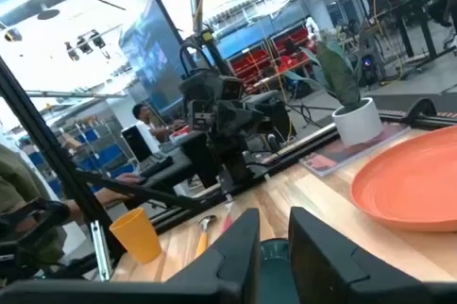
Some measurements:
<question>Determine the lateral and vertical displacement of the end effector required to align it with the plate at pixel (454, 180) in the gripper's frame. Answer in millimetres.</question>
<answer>right 275 mm; down 104 mm</answer>
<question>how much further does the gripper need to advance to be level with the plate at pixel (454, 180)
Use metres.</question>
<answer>about 0.291 m</answer>
